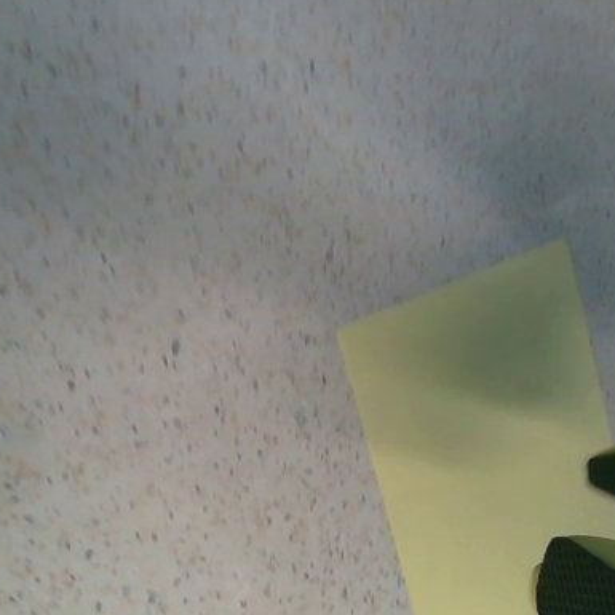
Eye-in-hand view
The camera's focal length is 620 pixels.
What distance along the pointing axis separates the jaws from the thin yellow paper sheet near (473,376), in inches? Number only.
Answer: 8.2
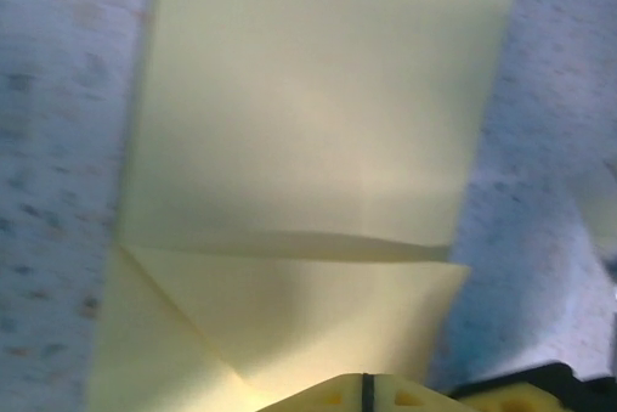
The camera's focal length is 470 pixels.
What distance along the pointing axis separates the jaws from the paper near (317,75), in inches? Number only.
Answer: 1.5
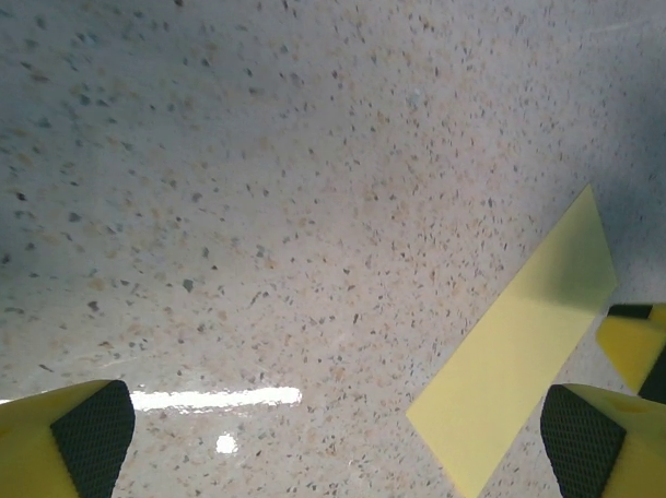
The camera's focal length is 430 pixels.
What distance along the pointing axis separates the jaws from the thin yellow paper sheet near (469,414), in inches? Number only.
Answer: 4.1
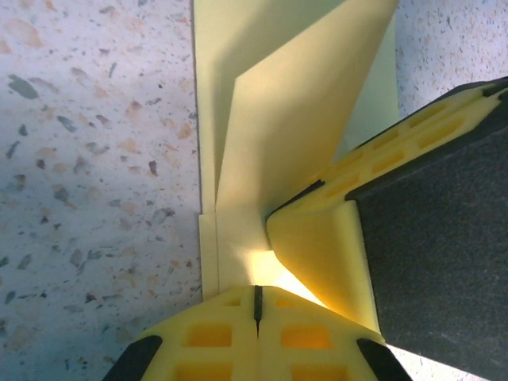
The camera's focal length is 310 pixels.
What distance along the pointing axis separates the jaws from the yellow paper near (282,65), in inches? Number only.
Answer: 1.0
